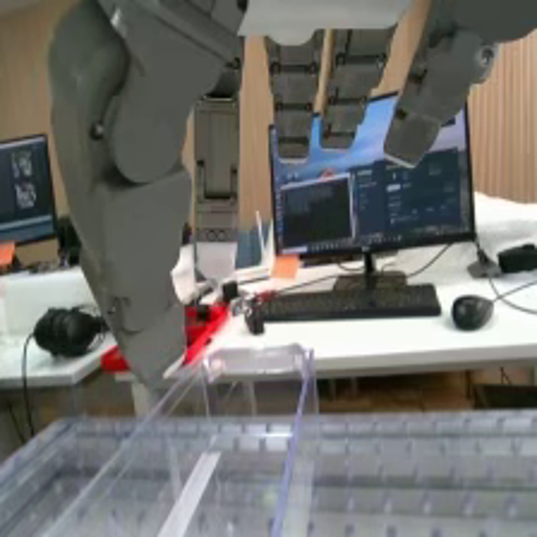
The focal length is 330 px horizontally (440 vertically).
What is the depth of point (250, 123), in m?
2.74
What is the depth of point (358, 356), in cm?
57.5
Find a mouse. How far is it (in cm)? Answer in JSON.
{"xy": [468, 315], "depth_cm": 58.8}
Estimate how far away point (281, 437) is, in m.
0.28
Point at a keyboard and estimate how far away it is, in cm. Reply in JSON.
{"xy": [413, 300], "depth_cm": 72.2}
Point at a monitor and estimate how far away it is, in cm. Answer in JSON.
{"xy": [356, 200], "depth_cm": 92.0}
